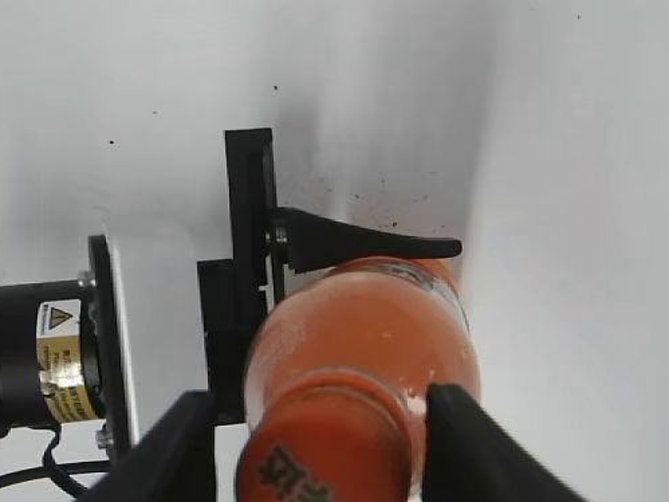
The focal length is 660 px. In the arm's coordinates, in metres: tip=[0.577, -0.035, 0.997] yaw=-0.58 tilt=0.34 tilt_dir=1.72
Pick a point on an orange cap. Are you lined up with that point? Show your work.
Orange cap: at (322, 477)
Going straight down, the gripper lands at: (321, 434)
Offset right in the picture ≈ 0.006 m
Offset up in the picture ≈ 0.002 m
Picture right, in the arm's axes = (cos(yaw), sin(yaw)) = (cos(-0.58), sin(-0.58)) = (0.836, -0.548)
Picture up, in the arm's axes = (-sin(yaw), cos(yaw)) = (0.548, 0.836)
Move = offset right × picture right + offset up × picture up = 0.006 × (0.836, -0.548) + 0.002 × (0.548, 0.836) = (0.006, -0.002) m
Target = tip + move = (0.577, -0.035) + (0.006, -0.002) = (0.583, -0.037) m
Length of the move = √(0.006² + (-0.002)²) = 0.006 m
Lined up (within 0.02 m)? 0.006 < 0.02, so yes
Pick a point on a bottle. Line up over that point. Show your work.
Bottle: at (349, 352)
Going straight down, the gripper lands at: (321, 434)
Offset right in the picture ≈ 0.003 m
Offset up in the picture ≈ 0.013 m
Picture right, in the arm's axes = (cos(yaw), sin(yaw)) = (cos(-0.58), sin(-0.58)) = (0.836, -0.548)
Picture up, in the arm's axes = (-sin(yaw), cos(yaw)) = (0.548, 0.836)
Move = offset right × picture right + offset up × picture up = 0.003 × (0.836, -0.548) + 0.013 × (0.548, 0.836) = (0.010, 0.009) m
Target = tip + move = (0.577, -0.035) + (0.010, 0.009) = (0.587, -0.026) m
Length of the move = √(0.010² + 0.009²) = 0.013 m
Lined up before the move (within 0.02 m)? 0.013 < 0.02, so yes
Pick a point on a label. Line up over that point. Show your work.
Label: at (58, 322)
Going straight down, the gripper lands at: (321, 434)
Offset right in the picture ≈ -0.110 m
Offset up in the picture ≈ -0.002 m
Picture right, in the arm's axes = (cos(yaw), sin(yaw)) = (cos(-0.58), sin(-0.58)) = (0.836, -0.548)
Picture up, in the arm's axes = (-sin(yaw), cos(yaw)) = (0.548, 0.836)
Move = offset right × picture right + offset up × picture up = -0.110 × (0.836, -0.548) + (-0.002) × (0.548, 0.836) = (-0.093, 0.059) m
Target = tip + move = (0.577, -0.035) + (-0.093, 0.059) = (0.484, 0.024) m
Length of the move = √((-0.093)² + 0.059²) = 0.110 m
Lined up before the move (within 0.02 m)? 0.110 ≥ 0.02, so no
